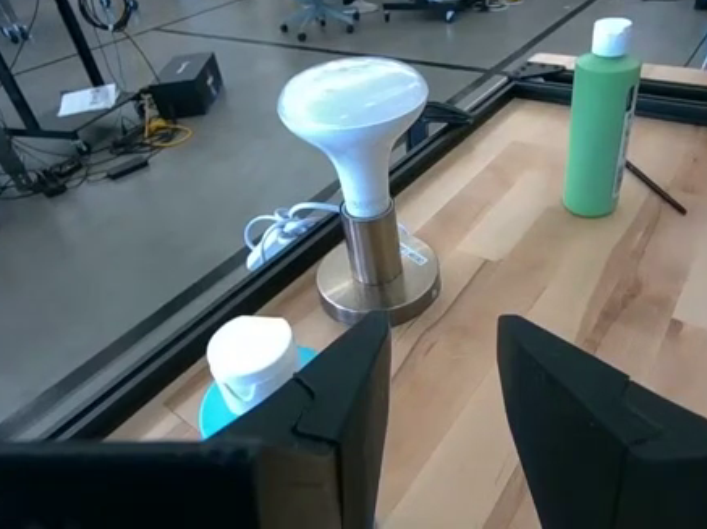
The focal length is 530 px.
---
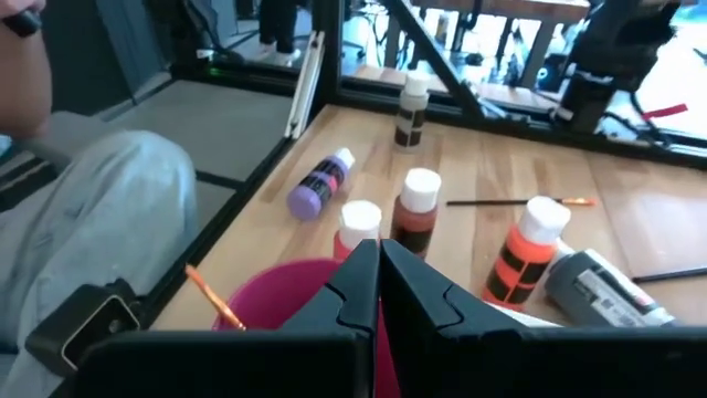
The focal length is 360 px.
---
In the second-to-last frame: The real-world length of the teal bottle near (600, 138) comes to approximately 16.3 cm.
